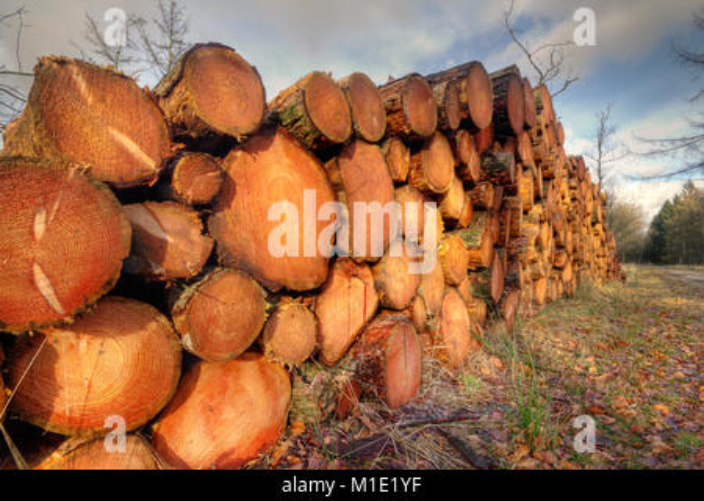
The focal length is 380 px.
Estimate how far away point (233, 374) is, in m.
1.050
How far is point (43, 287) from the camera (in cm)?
68.7
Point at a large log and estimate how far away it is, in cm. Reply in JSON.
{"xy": [97, 370], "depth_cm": 78.6}
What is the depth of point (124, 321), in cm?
82.1
